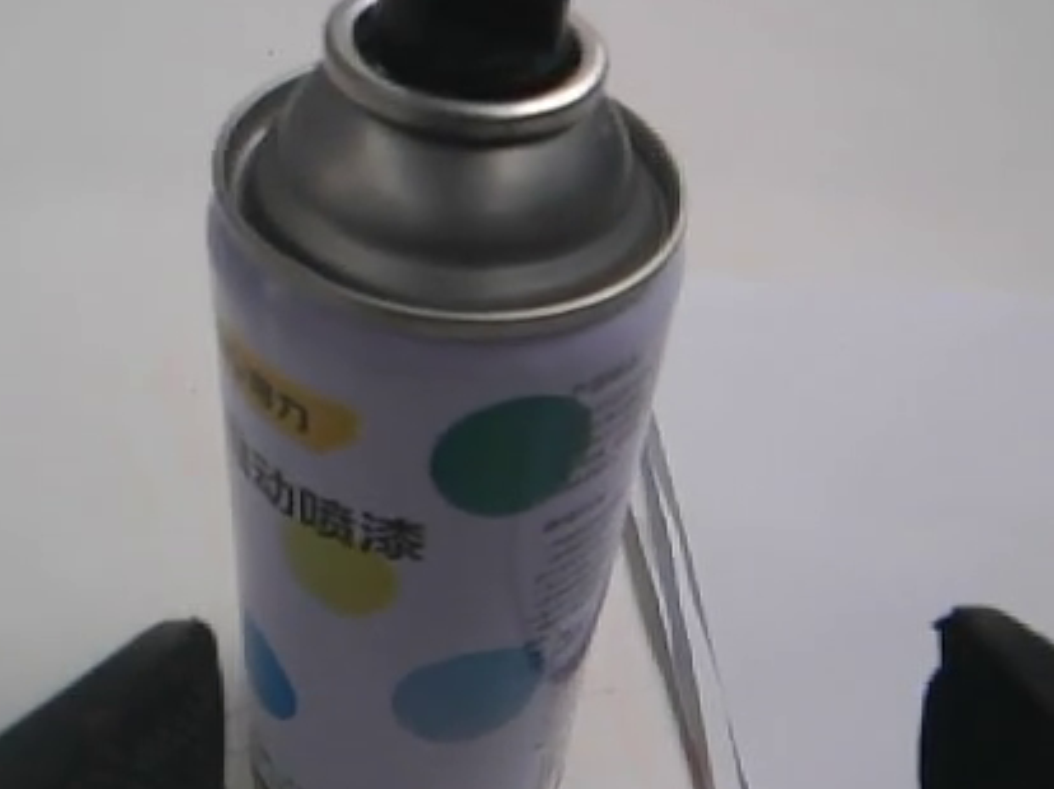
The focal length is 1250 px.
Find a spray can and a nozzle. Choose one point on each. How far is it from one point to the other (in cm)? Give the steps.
Spray can: at (449, 222), depth ≈ 13.7 cm
Nozzle: at (472, 16), depth ≈ 13.4 cm
Difference across the image ≈ 2.2 cm
Depth difference = 13.7 − 13.4 = 0.3 cm
Total distance = √(difference across the image² + depth difference²) = √(2.2² + 0.3²) = 2.2 cm
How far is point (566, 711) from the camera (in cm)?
21.4
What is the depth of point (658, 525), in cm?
28.7
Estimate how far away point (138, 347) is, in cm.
30.9
